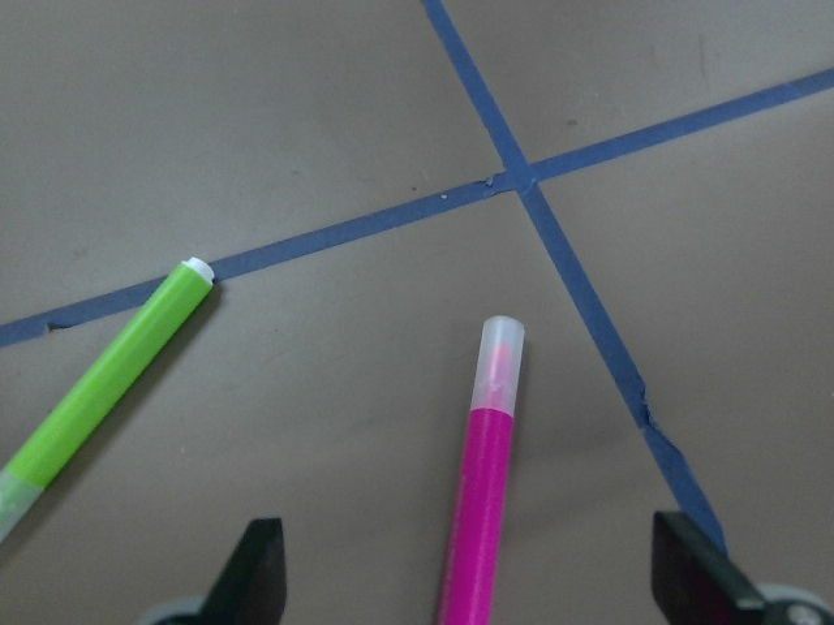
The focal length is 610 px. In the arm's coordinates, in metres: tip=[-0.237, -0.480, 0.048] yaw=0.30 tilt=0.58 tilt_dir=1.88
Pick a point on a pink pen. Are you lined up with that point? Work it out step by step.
Pink pen: at (478, 511)
Where the gripper would land: (459, 546)
Error right in the image ~ 0.007 m
Error up in the image ~ 0.010 m
Image right, in the arm's axes = (cos(yaw), sin(yaw)) = (cos(0.30), sin(0.30)) = (0.955, 0.296)
Image up, in the arm's axes = (-sin(yaw), cos(yaw)) = (-0.296, 0.955)
Move = error right * image right + error up * image up = 0.007 * (0.955, 0.296) + 0.010 * (-0.296, 0.955) = (0.004, 0.012) m
New position = tip + move = (-0.237, -0.480) + (0.004, 0.012) = (-0.233, -0.468) m
Length of the move = sqrt(0.004**2 + 0.012**2) = 0.013 m
Lined up (within 0.02 m)? 0.013 < 0.02, so yes
